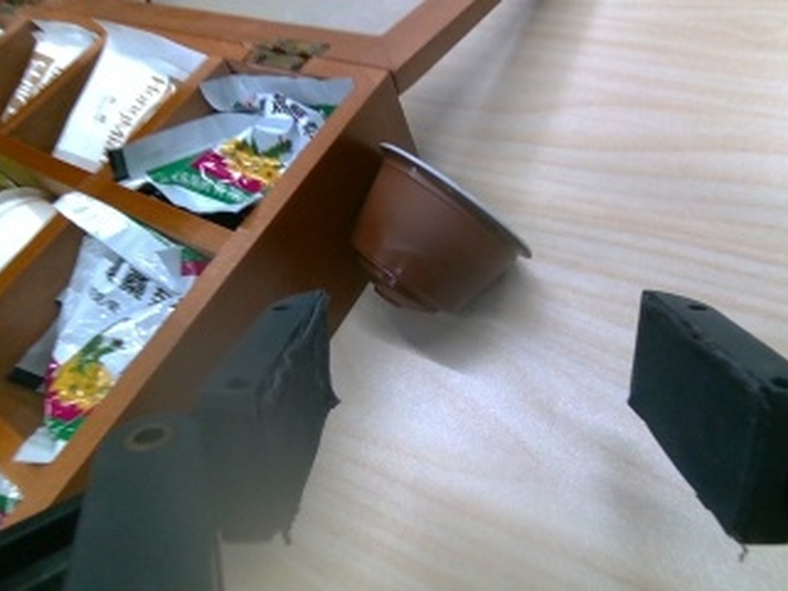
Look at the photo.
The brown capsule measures 4.2 centimetres across.
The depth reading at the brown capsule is 14.1 centimetres.
